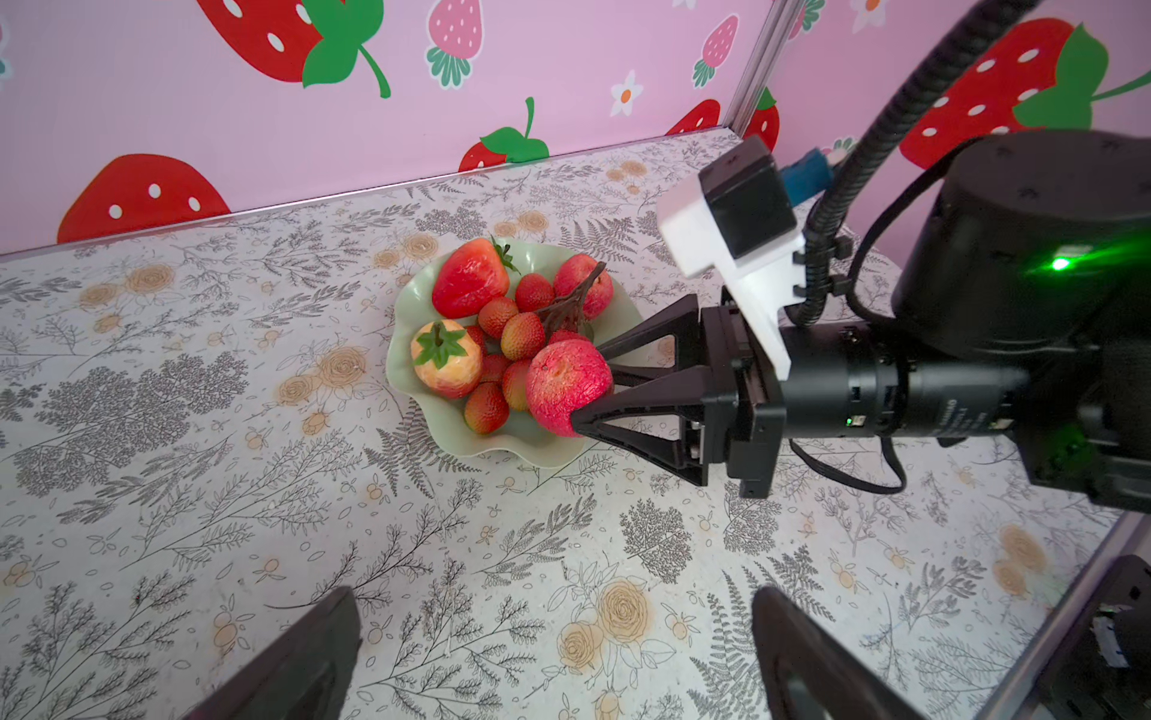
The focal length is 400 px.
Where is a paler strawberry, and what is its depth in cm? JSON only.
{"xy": [445, 368], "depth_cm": 30.4}
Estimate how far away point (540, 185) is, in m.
0.58
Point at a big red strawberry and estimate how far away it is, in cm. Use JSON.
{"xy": [466, 278], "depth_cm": 35.4}
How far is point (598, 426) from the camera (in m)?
0.21
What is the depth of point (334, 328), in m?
0.40
